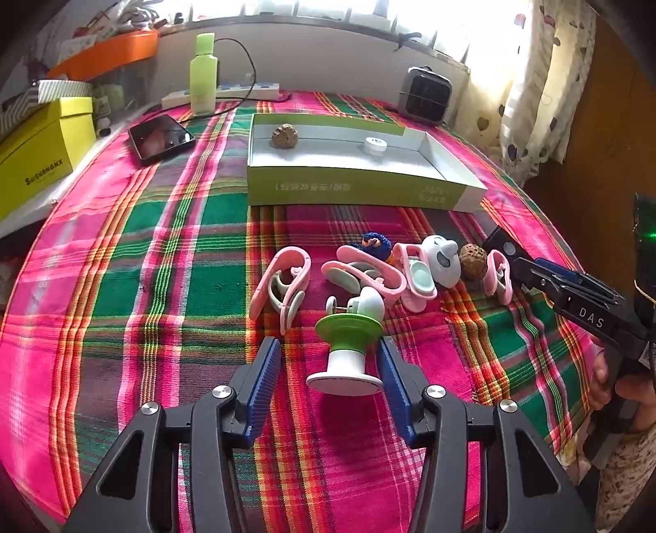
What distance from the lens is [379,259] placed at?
15.4 centimetres

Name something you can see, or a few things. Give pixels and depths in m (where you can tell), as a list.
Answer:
- yellow box (37, 160)
- pink clip (283, 283): 0.142 m
- green bottle (203, 74)
- shallow green box (361, 190): 0.199 m
- white round puck (376, 144): 0.266 m
- dark phone (160, 137): 0.240 m

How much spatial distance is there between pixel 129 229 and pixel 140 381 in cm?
12.8

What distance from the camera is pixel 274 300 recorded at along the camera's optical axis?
0.128 m

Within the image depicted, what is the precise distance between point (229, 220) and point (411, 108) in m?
0.500

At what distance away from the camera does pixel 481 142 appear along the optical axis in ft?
2.146

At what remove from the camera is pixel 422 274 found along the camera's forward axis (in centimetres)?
14.6

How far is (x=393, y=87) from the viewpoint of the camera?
1.898 ft

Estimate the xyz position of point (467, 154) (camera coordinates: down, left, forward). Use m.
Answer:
(-0.246, -0.277, 0.403)

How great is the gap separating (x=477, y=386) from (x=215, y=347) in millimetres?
156

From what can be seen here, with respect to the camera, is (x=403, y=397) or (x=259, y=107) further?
(x=259, y=107)

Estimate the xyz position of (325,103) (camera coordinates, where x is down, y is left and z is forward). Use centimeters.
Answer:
(-36.7, 0.5, 43.8)

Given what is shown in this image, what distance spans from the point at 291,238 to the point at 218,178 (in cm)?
10.6

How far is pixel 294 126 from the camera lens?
26.6 cm

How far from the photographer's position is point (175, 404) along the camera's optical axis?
97mm

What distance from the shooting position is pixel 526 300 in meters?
0.182

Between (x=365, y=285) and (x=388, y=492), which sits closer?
(x=388, y=492)

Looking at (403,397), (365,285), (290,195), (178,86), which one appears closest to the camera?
(403,397)
